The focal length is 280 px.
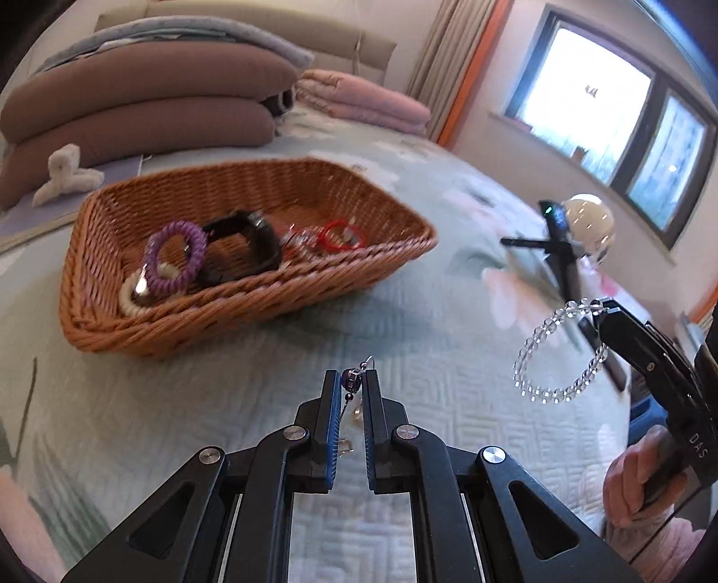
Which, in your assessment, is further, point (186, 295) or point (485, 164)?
point (485, 164)

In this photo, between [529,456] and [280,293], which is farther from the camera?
[529,456]

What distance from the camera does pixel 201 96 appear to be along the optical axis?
0.338 metres

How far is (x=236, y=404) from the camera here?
0.149 metres

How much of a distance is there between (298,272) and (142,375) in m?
0.123

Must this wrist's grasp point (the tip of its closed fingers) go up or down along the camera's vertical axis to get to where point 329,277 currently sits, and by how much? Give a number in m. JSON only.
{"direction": "up", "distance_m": 0.052}

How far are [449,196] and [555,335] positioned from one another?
402mm

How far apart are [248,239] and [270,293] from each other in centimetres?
7.6

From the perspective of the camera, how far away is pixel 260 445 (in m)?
0.072

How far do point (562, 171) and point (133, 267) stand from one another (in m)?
2.056

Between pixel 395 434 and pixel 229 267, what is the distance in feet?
0.578

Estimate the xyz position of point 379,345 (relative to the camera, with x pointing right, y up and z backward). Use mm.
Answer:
(20, -30, -215)

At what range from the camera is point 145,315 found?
0.319 ft

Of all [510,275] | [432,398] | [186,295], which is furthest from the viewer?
[510,275]

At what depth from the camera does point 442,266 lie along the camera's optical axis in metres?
0.330

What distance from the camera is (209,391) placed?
0.148 meters

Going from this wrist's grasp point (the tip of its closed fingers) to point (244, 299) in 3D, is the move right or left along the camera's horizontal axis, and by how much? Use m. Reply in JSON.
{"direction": "left", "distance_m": 0.051}

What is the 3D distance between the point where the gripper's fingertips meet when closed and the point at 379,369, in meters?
0.072

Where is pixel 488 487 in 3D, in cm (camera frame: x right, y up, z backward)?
(3.5, -4.6, -5.4)

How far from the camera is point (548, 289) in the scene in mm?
422

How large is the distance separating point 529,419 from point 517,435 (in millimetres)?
28

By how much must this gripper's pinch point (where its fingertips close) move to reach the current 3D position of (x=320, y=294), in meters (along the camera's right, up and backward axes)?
(-0.023, 0.043, -0.067)

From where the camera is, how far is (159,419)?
0.124 metres

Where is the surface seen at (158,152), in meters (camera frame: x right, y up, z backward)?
(-0.351, 0.278, -0.347)

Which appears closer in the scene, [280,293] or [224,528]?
[224,528]

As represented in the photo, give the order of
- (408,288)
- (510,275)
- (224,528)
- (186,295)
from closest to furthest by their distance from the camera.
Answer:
(224,528) → (186,295) → (408,288) → (510,275)

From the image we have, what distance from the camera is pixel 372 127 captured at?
105.5 centimetres
